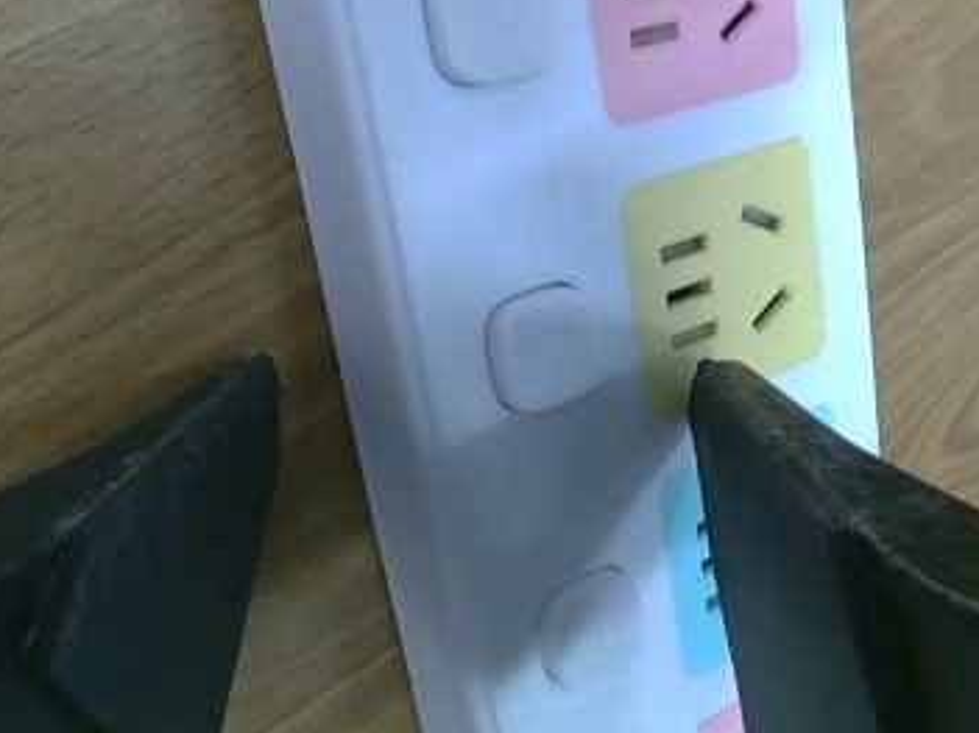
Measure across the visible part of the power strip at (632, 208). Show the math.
Physical size ~ 7.8 cm
Edge pixels: (323, 276), (855, 160)
Size in pixels = sqrt((855 - 323)**2 + (276 - 160)**2) = 544 px
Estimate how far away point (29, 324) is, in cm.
13.6
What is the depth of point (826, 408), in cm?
16.6
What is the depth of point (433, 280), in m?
0.129
